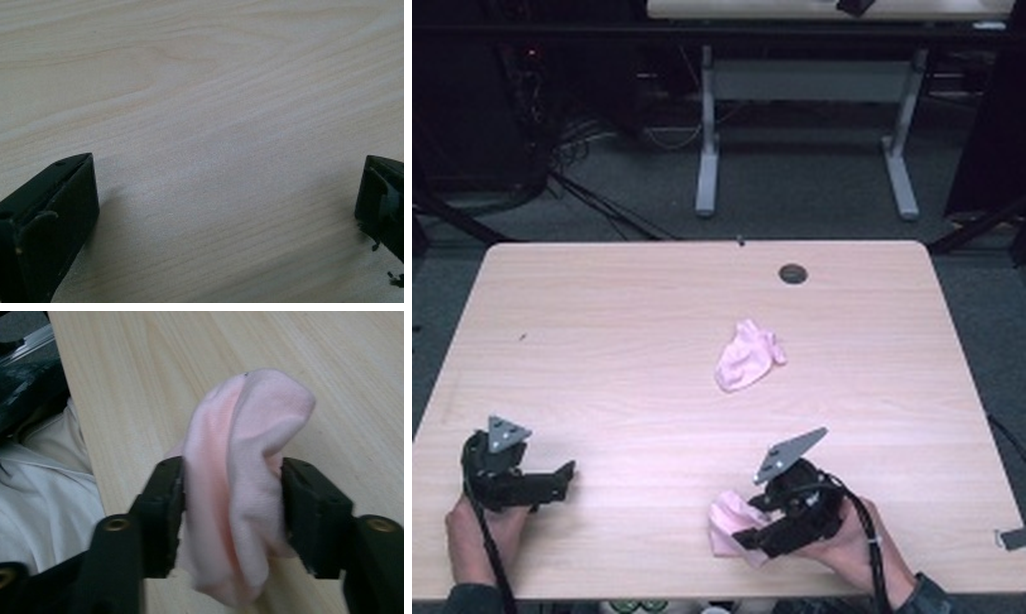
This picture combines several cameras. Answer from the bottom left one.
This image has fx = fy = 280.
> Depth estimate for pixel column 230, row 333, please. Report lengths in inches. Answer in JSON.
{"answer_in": 6.6}
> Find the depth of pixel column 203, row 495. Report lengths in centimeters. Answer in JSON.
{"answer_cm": 9.3}
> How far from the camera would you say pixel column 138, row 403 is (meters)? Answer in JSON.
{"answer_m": 0.169}
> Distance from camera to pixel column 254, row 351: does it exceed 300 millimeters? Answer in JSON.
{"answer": false}
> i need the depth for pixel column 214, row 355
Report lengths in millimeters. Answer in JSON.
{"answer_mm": 167}
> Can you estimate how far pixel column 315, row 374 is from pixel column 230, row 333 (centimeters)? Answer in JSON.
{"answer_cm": 5.9}
